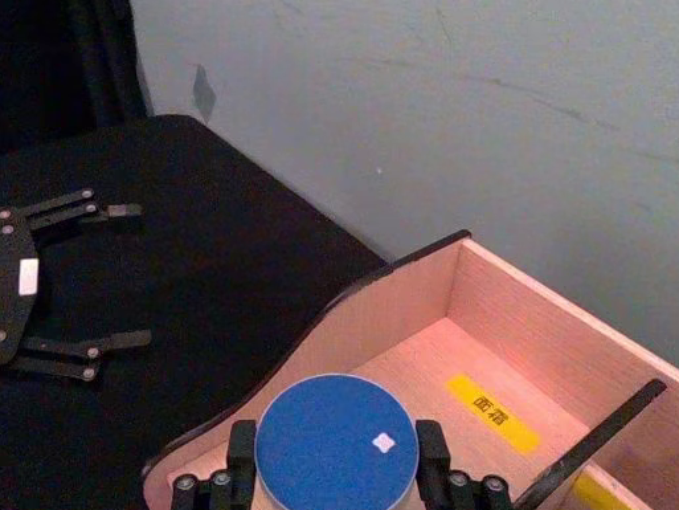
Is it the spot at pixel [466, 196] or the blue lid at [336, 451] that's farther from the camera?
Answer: spot at pixel [466, 196]
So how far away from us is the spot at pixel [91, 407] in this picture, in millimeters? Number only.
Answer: 344
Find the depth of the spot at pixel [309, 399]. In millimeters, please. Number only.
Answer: 158
